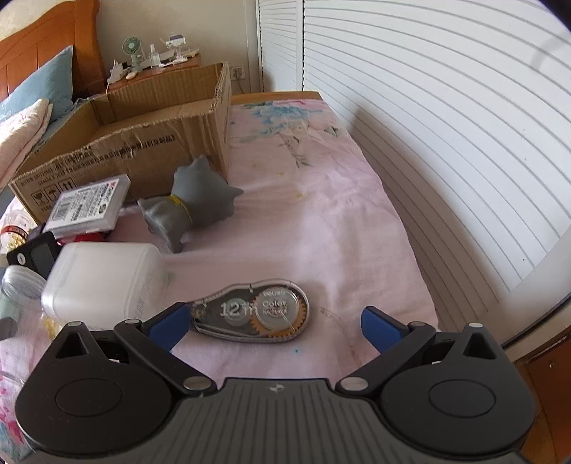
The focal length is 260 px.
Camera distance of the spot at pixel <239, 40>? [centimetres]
115.2 centimetres
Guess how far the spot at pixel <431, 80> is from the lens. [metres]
0.258 metres
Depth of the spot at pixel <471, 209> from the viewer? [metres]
0.266 metres
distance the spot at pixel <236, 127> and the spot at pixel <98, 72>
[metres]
1.205 metres
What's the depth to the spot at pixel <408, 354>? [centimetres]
6.7 centimetres
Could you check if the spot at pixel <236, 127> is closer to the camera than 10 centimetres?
nope
